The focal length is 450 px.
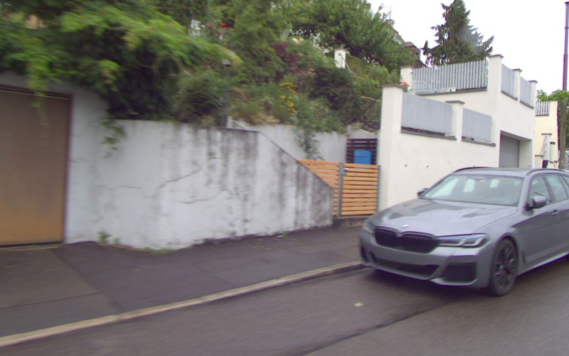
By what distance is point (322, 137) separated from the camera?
1080 cm

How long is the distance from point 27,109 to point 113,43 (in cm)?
164

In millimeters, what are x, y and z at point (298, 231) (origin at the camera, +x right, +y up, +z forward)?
(255, -984, 8698)

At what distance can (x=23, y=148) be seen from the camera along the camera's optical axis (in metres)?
6.88

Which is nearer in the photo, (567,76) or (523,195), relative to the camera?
(523,195)

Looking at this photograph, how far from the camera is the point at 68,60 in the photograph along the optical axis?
22.1 feet

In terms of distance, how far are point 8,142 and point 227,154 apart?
3263 mm

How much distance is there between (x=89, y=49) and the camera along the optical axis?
730 centimetres

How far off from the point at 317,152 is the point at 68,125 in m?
5.46

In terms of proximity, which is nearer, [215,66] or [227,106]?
[227,106]

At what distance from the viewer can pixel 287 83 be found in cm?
1296

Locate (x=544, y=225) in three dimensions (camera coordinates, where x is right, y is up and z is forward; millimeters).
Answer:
(3481, -611, 6081)

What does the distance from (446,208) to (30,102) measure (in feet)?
20.5

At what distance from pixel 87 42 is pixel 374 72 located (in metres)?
10.5

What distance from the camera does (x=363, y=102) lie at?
11.2 meters

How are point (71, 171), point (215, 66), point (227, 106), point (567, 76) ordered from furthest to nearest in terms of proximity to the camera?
1. point (567, 76)
2. point (215, 66)
3. point (227, 106)
4. point (71, 171)

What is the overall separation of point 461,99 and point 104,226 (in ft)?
31.3

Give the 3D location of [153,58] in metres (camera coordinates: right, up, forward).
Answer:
(-2.00, 1.76, 6.87)

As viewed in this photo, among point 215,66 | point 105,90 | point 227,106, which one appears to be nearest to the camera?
point 105,90

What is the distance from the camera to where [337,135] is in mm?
11111

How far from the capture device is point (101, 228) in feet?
24.5

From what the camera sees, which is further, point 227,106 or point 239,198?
point 227,106

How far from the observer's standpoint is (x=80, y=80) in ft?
22.6
